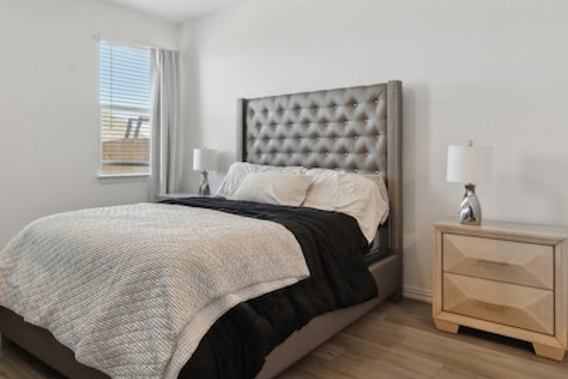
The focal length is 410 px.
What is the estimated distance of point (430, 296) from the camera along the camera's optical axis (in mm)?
3320

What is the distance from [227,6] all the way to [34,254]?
3.36 m

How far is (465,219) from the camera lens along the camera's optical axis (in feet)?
8.99

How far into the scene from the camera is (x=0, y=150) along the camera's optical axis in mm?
3422

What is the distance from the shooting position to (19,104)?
3495mm

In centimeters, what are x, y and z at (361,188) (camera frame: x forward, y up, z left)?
(311, 2, -56)

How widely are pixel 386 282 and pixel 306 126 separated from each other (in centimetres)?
150

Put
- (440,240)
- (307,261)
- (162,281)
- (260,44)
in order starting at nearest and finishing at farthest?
(162,281)
(307,261)
(440,240)
(260,44)

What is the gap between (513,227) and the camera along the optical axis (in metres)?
2.68

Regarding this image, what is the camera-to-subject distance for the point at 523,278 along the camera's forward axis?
254 cm

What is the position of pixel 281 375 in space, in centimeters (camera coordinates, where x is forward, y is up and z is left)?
(222, -95, 3)

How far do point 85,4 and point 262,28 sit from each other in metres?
1.85

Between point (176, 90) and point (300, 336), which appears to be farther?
point (176, 90)

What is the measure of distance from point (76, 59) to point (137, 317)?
10.8 feet

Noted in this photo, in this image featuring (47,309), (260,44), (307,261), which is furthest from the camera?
(260,44)

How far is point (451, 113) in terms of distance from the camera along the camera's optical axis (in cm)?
314

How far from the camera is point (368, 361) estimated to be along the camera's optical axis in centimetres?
240

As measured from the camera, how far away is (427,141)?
3.26 m

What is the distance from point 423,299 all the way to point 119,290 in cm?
246

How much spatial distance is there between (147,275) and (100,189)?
9.77 ft

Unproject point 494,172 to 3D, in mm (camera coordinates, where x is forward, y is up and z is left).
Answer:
(3017, 133, -1461)

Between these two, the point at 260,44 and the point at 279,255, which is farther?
the point at 260,44
